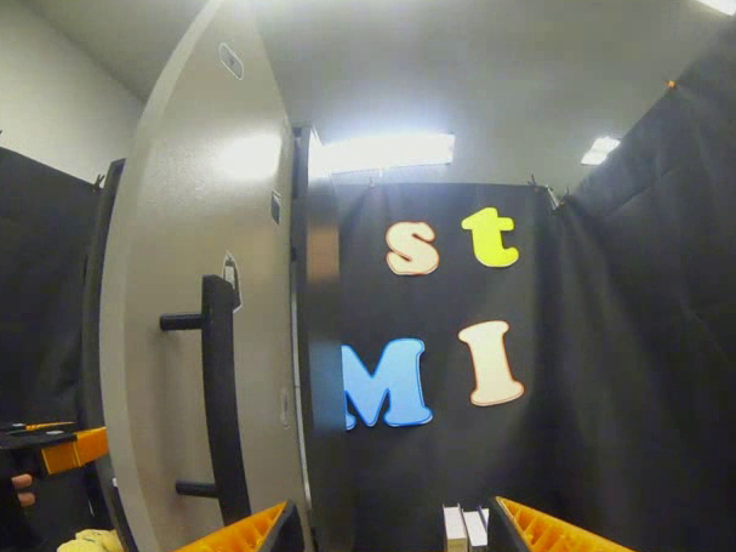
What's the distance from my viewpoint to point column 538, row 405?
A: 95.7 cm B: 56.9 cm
A
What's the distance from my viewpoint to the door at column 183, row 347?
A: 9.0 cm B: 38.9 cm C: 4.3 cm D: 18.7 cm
D
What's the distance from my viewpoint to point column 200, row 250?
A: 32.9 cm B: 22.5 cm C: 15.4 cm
B
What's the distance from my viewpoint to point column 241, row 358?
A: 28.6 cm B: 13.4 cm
A
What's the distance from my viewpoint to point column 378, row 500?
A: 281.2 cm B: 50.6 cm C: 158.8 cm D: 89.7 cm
D
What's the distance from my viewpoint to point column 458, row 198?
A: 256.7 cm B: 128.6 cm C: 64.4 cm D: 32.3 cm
B
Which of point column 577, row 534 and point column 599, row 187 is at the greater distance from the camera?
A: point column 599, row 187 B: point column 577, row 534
A
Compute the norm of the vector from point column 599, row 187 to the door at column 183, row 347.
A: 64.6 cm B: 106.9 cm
B
